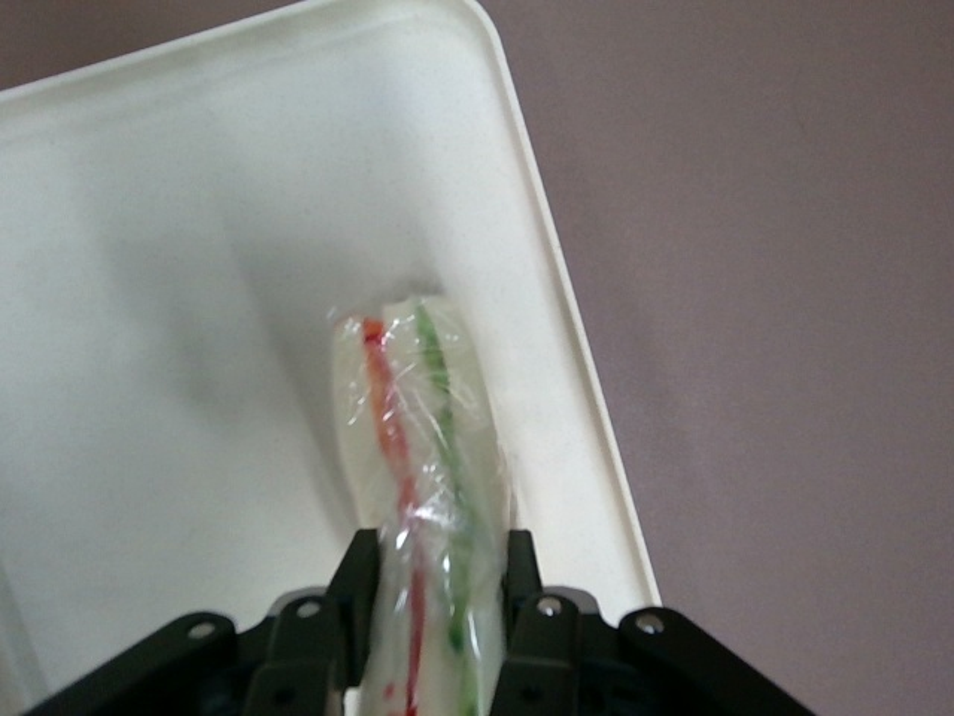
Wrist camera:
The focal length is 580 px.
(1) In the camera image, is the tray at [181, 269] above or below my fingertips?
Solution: above
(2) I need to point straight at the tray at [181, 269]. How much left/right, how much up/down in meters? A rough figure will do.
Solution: 0.11 m to the left, then 0.08 m up
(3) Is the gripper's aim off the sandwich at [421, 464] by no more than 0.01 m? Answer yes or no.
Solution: no
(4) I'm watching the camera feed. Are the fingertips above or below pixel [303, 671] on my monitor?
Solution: above
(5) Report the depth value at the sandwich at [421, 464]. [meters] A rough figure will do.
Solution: approx. 0.15 m
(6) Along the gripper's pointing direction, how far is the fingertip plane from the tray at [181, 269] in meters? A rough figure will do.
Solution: approx. 0.08 m
